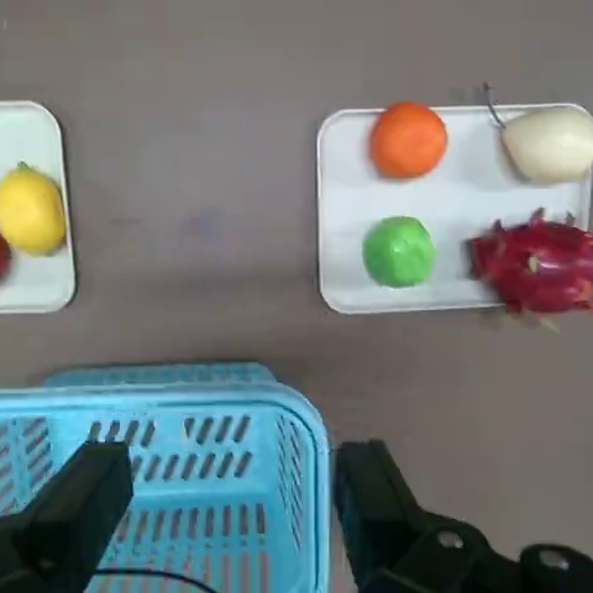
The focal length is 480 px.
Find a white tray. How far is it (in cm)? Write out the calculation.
Pixel: (473, 190)
Endpoints: (317, 213), (589, 204)
Apparent size = √((589 − 317)² + (213 − 204)²) = 272 px
Real size ≈ 31.1 cm
Distance = focal length × real size ÷ apparent size = 480 × 31.1 ÷ 272 = 54.9 cm
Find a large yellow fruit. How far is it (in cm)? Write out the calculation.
Pixel: (29, 203)
Endpoints: (19, 165), (38, 254)
Apparent size = √((38 − 19)² + (254 − 165)²) = 91 px
Real size ≈ 9.0 cm
Distance = focal length × real size ÷ apparent size = 480 × 9.0 ÷ 91 = 47.5 cm
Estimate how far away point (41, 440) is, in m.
0.52
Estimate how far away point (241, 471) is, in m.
0.58
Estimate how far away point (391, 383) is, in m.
0.57
